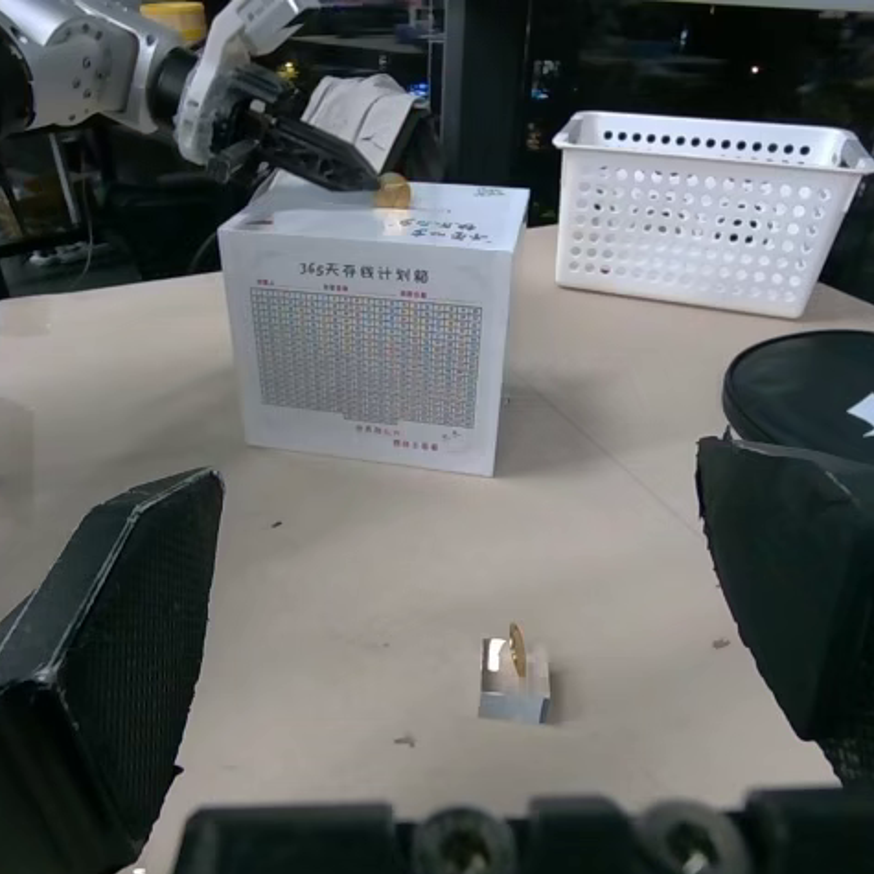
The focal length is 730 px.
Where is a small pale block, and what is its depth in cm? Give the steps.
Location: (512, 698)
Opposite edges: (480, 679), (548, 682)
Apparent size = sqrt((548 - 480)**2 + (682 - 679)**2) = 68 px
Real size ~ 2.8 cm
Distance = focal length * real size / apparent size = 730 * 2.8 / 68 = 30.1 cm
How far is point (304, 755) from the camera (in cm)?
29.1
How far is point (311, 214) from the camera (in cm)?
42.4
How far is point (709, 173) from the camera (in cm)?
57.3
